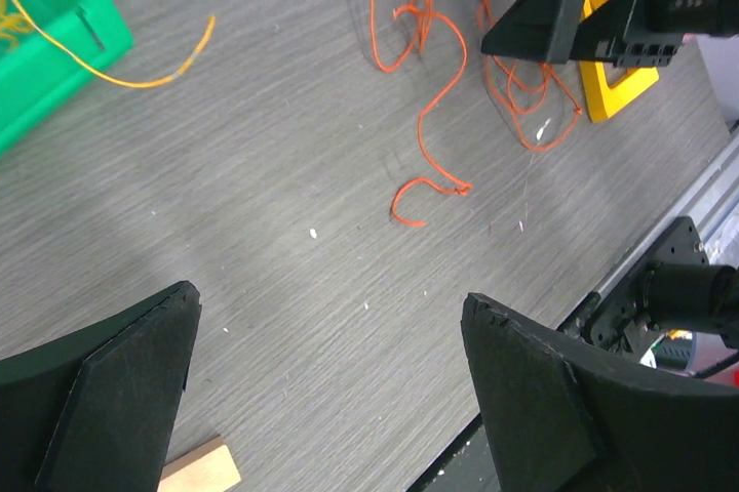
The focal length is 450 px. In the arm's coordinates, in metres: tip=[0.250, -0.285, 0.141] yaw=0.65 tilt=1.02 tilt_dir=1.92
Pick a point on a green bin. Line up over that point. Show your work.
Green bin: at (26, 79)
Where the gripper would land: (240, 292)
Offset right in the image ≈ -0.104 m
Offset up in the image ≈ 0.093 m
Image right, in the arm's axes = (cos(yaw), sin(yaw)) = (cos(0.65), sin(0.65)) = (0.796, 0.605)
Image up, in the arm's axes = (-sin(yaw), cos(yaw)) = (-0.605, 0.796)
Move = offset right * image right + offset up * image up = -0.104 * (0.796, 0.605) + 0.093 * (-0.605, 0.796) = (-0.139, 0.011) m
New position = tip + move = (0.250, -0.285) + (-0.139, 0.011) = (0.111, -0.274) m
Length of the move = sqrt((-0.139)^2 + 0.011^2) = 0.139 m
Lined up before moving (within 0.02 m)? 0.139 >= 0.02, so no
